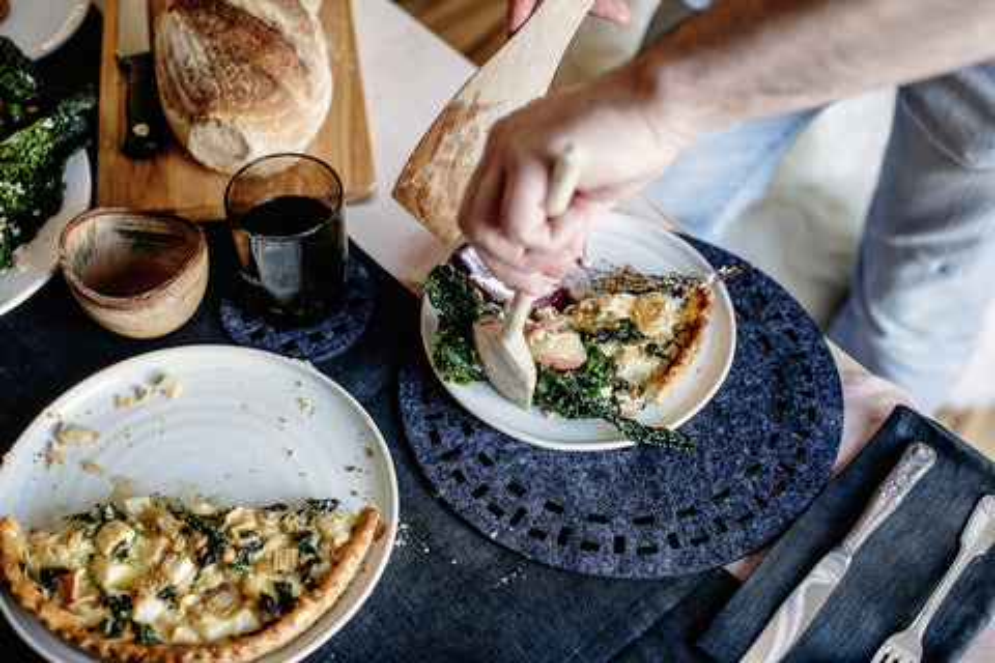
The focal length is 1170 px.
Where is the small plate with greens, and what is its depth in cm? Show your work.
Pixel: (583, 384)
Edges: (434, 367), (732, 338)
Size in the image = √((732 − 434)² + (367 − 338)²) = 299 px
True size ≈ 21.6 cm
Depth = focal length × true size ÷ size in the image = 1170 × 21.6 ÷ 299 = 84.5 cm
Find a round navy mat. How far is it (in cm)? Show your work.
Pixel: (651, 483)
Edges: (448, 504), (842, 413)
Size in the image = √((842 − 448)² + (504 − 413)²) = 404 px
True size ≈ 28.7 cm
Depth = focal length × true size ÷ size in the image = 1170 × 28.7 ÷ 404 = 83.1 cm
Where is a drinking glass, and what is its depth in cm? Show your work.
Pixel: (289, 239)
Edges: (278, 154), (299, 326)
Size in the image = √((299 − 278)² + (326 − 154)²) = 173 px
True size ≈ 12.7 cm
Depth = focal length × true size ÷ size in the image = 1170 × 12.7 ÷ 173 = 85.9 cm
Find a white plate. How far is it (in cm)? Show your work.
Pixel: (674, 409)
Edges: (500, 429), (712, 268)
Size in the image = √((712 − 500)² + (429 − 268)²) = 266 px
True size ≈ 19.6 cm
Depth = focal length × true size ÷ size in the image = 1170 × 19.6 ÷ 266 = 86.2 cm
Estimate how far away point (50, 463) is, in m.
0.791
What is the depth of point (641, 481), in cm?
83.0
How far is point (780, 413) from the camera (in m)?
0.868
